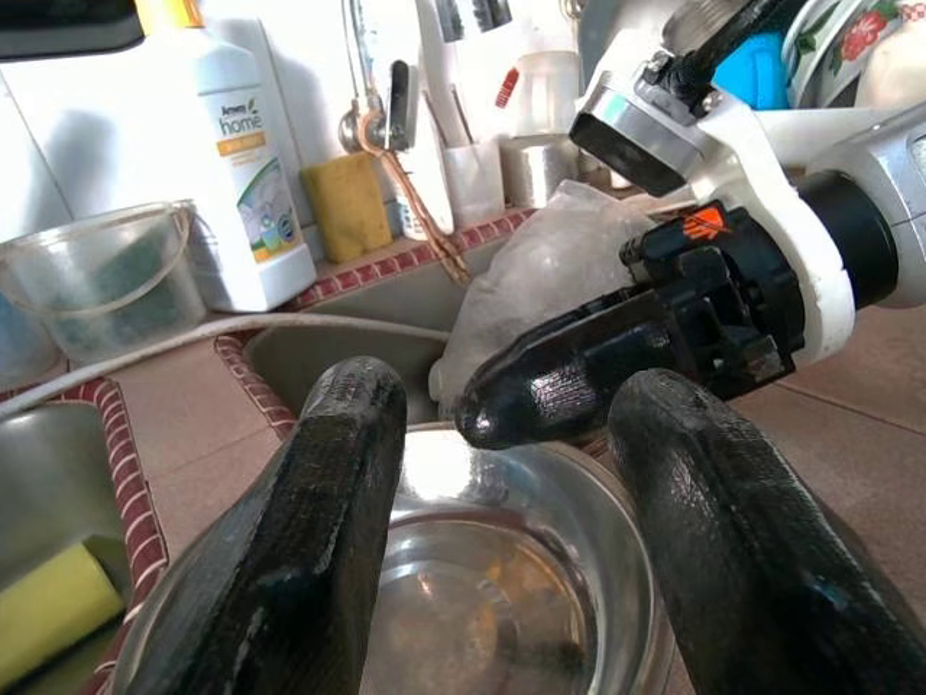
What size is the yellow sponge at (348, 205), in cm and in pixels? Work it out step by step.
Actual size ~ 8.9 cm
Edges: (333, 159), (364, 252)
Size in pixels = sqrt((364 - 333)**2 + (252 - 159)**2) = 98 px
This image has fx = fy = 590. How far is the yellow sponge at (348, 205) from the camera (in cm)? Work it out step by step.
Depth = focal length * actual size / size in pixels = 590 * 8.9 / 98 = 53.6 cm
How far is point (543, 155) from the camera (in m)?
0.61
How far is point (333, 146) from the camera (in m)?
0.56
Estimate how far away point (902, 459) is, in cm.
20.3
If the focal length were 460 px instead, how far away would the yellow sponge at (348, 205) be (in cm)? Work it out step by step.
Depth = focal length * actual size / size in pixels = 460 * 8.9 / 98 = 41.8 cm
